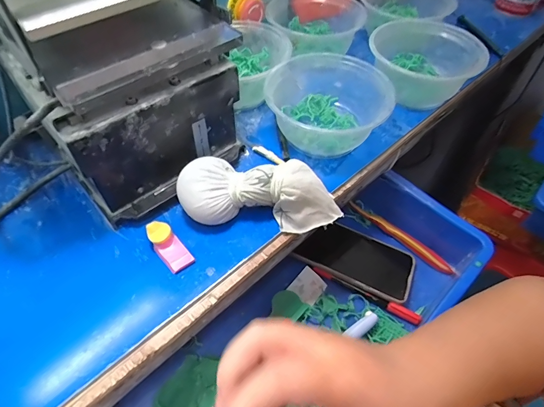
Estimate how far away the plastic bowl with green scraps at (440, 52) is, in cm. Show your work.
Edges: (371, 52), (489, 52)
Actual size ≈ 15.2 cm
Size in pixels = 489 − 371 = 118 px
Focal length ≈ 360 px
Depth = focal length × actual size / size in pixels = 360 × 15.2 / 118 = 46.4 cm
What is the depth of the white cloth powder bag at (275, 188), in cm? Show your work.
Edges: (176, 193), (332, 197)
Actual size ≈ 14.6 cm
Size in pixels = √((332 − 176)² + (197 − 193)²) = 156 px
Depth = focal length × actual size / size in pixels = 360 × 14.6 / 156 = 33.7 cm
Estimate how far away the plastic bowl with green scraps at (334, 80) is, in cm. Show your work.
Edges: (264, 100), (395, 100)
Actual size ≈ 15.1 cm
Size in pixels = 395 − 264 = 131 px
Depth = focal length × actual size / size in pixels = 360 × 15.1 / 131 = 41.5 cm
